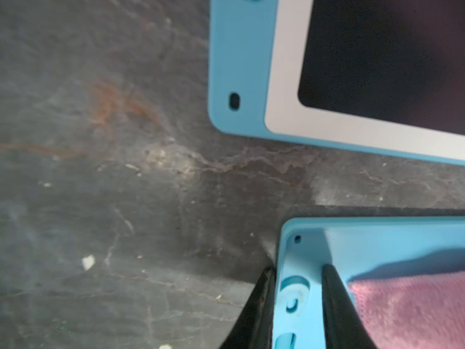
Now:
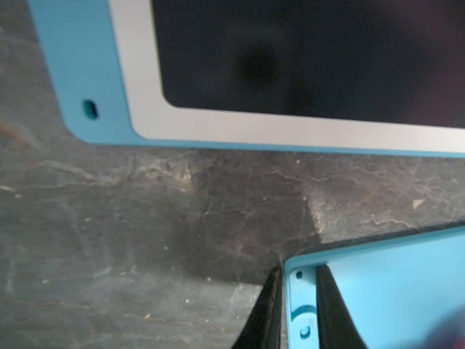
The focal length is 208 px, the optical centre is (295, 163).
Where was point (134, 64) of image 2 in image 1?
[280, 64]
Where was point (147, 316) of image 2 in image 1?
[218, 297]
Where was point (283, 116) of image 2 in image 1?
[390, 124]
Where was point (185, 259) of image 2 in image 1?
[266, 246]
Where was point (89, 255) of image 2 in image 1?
[185, 235]
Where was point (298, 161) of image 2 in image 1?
[386, 165]
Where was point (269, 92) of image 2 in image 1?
[384, 101]
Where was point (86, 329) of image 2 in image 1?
[161, 305]
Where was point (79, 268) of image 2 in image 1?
[172, 246]
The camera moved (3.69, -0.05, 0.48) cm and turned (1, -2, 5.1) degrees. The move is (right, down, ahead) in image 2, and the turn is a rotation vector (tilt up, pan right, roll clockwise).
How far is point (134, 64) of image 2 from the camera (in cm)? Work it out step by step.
Match in image 1: (280, 64)
Lens distortion: small, but non-square pixels can throw off triangulation
Estimated depth ≈ 5.3 cm
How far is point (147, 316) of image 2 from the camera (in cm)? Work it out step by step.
Match in image 1: (218, 297)
Lens distortion: small, but non-square pixels can throw off triangulation
Estimated depth ≈ 8.8 cm
